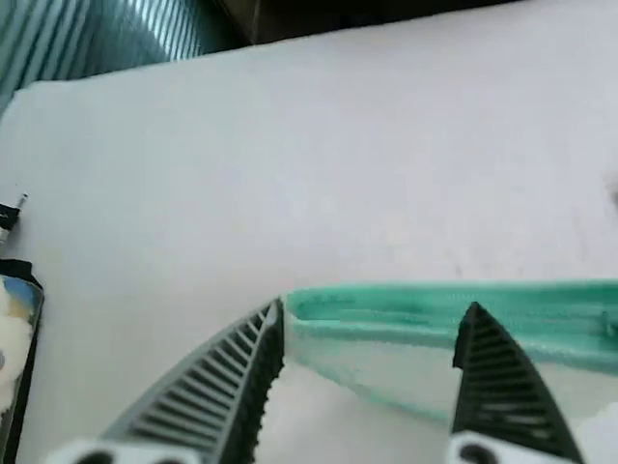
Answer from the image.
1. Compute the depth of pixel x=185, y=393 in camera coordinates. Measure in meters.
0.090 meters
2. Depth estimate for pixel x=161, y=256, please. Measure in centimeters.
38.4 centimeters
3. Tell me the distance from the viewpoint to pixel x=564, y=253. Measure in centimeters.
32.2 centimeters
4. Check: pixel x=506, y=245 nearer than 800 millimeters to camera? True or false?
true
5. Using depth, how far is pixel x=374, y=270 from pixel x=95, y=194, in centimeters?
26.7 centimeters
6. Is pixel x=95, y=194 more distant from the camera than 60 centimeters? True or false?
false
